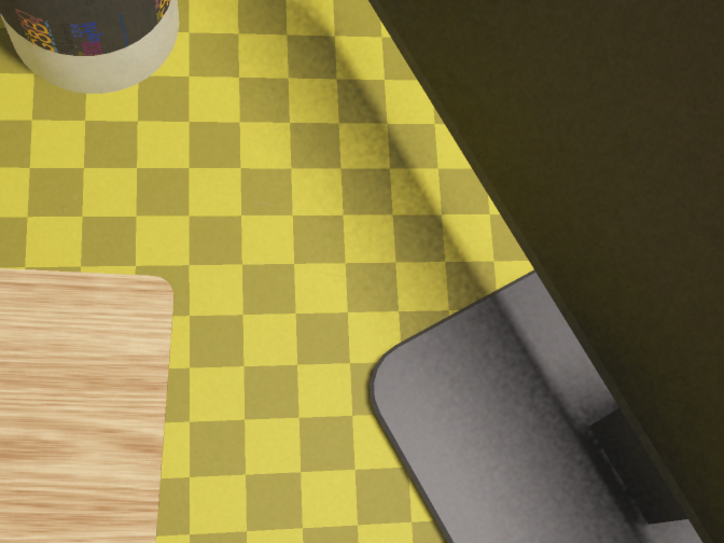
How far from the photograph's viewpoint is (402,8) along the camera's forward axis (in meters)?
0.443

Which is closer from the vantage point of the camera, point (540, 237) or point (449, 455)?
point (540, 237)

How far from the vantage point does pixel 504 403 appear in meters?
0.498

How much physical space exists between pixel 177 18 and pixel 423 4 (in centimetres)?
17.1

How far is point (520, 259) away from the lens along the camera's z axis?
532 millimetres

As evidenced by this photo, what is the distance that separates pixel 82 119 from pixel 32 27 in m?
0.063

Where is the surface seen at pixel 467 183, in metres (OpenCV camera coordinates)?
(0.057, -0.047, 0.541)

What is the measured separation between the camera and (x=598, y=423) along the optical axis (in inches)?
19.18

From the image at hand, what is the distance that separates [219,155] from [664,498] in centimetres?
27.8

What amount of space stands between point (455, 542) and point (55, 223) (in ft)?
0.822

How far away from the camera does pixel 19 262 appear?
0.501m

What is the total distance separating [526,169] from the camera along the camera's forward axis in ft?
1.331

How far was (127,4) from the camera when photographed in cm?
46.6

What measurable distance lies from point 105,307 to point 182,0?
176 mm

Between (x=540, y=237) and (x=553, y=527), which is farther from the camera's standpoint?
(x=553, y=527)

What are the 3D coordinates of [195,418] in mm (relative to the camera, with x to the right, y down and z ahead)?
(-80, 71, 489)

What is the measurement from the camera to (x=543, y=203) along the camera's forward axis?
0.406 meters

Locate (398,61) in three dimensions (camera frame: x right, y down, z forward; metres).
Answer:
(0.020, -0.116, 0.557)

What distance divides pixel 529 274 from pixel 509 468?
10.1 centimetres

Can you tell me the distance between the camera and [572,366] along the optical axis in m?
0.507
